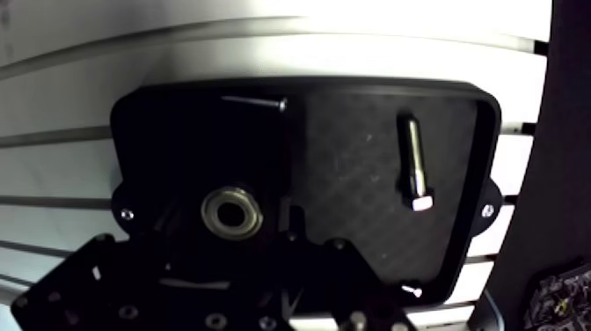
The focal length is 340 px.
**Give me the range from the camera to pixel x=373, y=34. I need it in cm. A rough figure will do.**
Depth: 15 cm.

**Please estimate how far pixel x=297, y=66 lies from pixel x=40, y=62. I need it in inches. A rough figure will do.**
6 in

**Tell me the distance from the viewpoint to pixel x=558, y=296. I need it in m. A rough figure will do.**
Estimated at 1.41 m.

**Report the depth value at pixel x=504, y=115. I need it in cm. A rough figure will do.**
Looks like 16 cm.

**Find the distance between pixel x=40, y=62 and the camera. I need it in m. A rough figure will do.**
Estimated at 0.16 m.

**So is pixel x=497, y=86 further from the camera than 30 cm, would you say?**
No.

